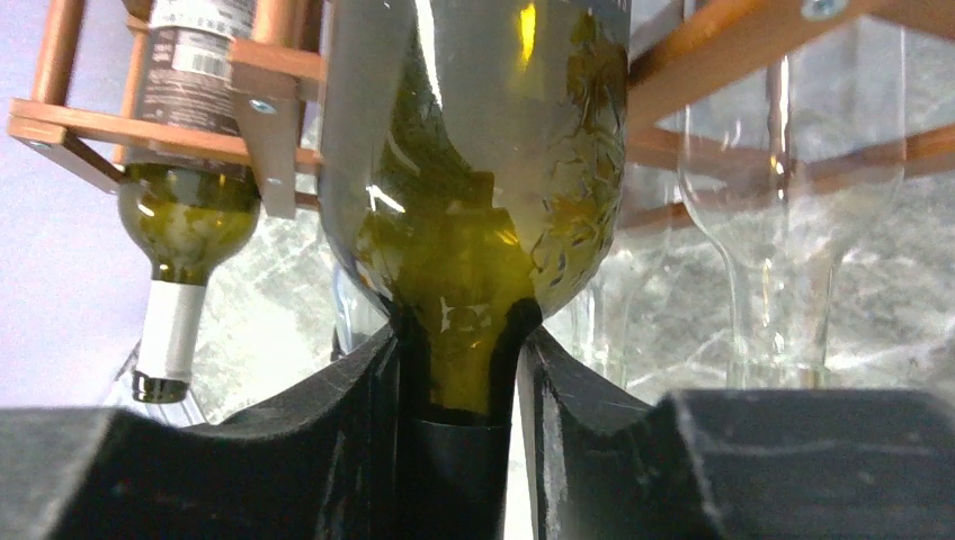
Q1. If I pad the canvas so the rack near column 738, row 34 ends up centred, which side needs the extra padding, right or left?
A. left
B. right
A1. B.

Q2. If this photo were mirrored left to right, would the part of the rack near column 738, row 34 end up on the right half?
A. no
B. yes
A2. A.

